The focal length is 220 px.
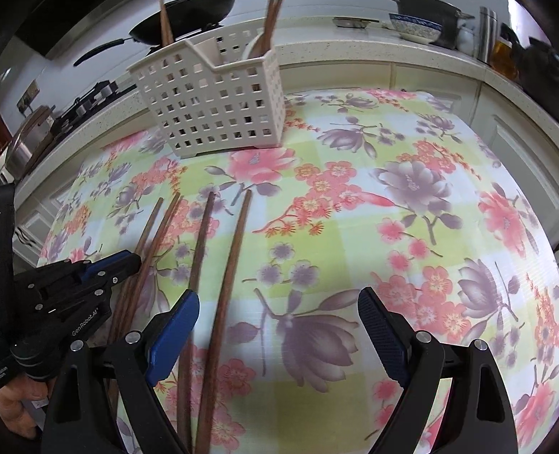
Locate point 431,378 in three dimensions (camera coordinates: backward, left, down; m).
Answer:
(-0.045, -0.048, 0.047)

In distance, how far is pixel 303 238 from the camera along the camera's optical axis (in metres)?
0.170

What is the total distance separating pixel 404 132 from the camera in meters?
0.234

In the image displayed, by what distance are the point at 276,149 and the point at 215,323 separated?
0.623 ft

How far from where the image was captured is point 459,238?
0.144m

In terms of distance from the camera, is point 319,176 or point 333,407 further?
point 319,176

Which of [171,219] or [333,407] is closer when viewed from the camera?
[333,407]

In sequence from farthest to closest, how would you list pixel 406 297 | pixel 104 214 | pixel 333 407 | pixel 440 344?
pixel 104 214
pixel 406 297
pixel 333 407
pixel 440 344

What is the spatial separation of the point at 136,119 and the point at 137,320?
37.5 cm

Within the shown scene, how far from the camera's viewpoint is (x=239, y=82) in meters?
0.176

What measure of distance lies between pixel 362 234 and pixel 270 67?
0.594 feet

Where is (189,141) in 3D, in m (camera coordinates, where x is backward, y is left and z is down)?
(-0.241, 0.109, -0.105)

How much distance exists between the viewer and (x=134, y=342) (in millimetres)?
63

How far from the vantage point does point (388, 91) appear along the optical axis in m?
0.316

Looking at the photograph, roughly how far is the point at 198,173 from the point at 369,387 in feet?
0.853

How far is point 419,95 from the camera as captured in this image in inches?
11.99

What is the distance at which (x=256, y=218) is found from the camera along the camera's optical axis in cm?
18.8

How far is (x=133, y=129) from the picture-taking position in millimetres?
351

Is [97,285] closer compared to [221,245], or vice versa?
[97,285]

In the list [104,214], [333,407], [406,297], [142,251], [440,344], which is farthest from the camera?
[104,214]

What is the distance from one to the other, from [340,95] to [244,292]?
0.335 metres

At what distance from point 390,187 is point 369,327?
13.8 centimetres

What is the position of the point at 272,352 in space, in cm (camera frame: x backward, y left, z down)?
(-12.5, 0.4, 8.0)
